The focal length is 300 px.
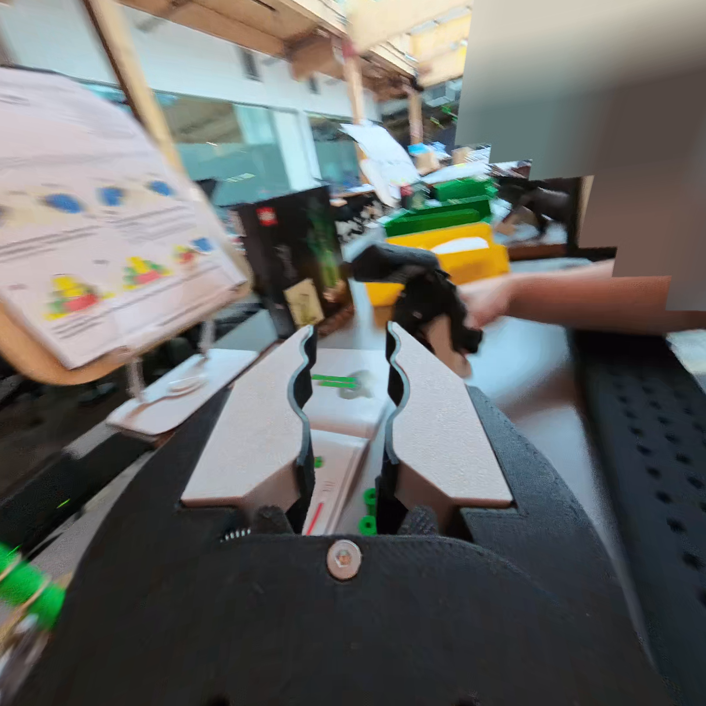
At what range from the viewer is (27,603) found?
0.590 feet

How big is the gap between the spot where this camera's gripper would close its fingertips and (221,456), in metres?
0.10

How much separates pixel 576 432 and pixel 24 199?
654mm

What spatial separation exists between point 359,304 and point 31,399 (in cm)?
301.3

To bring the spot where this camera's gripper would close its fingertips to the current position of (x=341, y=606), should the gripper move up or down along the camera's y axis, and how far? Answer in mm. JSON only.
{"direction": "down", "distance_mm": 53}

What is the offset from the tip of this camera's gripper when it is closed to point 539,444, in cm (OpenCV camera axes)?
(18.6, 10.5, 14.2)

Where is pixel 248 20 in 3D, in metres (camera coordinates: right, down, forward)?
(-1.628, -5.170, 4.609)

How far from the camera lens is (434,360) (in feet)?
0.35

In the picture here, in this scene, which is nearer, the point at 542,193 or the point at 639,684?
the point at 639,684

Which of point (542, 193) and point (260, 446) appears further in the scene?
point (542, 193)

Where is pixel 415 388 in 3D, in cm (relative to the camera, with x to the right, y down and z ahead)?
(2.0, 1.1, 9.3)

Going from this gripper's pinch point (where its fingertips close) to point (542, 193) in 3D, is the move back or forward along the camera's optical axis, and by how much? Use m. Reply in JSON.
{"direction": "forward", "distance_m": 0.639}

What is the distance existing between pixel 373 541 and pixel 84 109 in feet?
2.14

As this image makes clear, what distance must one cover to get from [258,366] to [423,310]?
239mm

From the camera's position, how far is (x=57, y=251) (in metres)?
0.35

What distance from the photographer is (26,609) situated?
0.18 metres

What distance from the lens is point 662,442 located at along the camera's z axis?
24.8cm

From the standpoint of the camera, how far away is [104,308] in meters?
0.37

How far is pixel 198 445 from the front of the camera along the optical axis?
75mm

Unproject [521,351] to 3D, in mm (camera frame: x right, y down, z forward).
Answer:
(244, -2, 428)

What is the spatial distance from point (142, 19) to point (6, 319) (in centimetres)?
553.0

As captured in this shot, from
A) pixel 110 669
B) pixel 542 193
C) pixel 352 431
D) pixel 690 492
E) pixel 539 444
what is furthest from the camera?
pixel 542 193

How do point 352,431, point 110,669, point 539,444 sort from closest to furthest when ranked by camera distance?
point 110,669 < point 539,444 < point 352,431

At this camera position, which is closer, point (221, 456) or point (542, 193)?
point (221, 456)

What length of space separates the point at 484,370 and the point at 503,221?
61.3 cm

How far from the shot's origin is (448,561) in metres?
0.05

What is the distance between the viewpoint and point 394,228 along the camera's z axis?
2.949 ft
